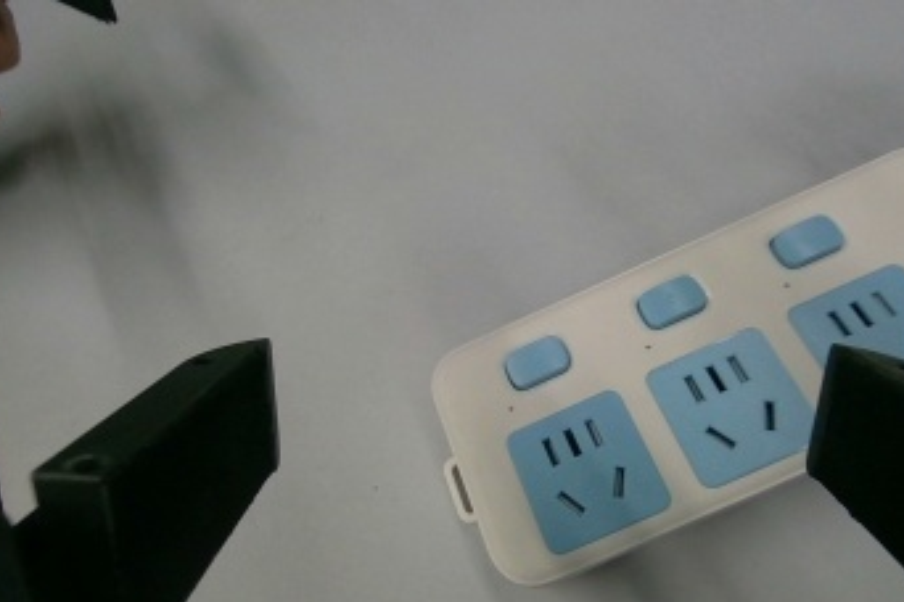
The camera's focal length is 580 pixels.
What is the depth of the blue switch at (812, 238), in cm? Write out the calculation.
Physical size ≈ 1.9 cm
Edge pixels: (776, 257), (837, 227)
Size in pixels = √((837 − 776)² + (257 − 227)²) = 68 px
Distance = focal length × physical size ÷ size in pixels = 580 × 1.9 ÷ 68 = 16.2 cm
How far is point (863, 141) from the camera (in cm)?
20.0
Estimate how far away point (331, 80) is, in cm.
27.7
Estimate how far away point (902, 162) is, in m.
0.165
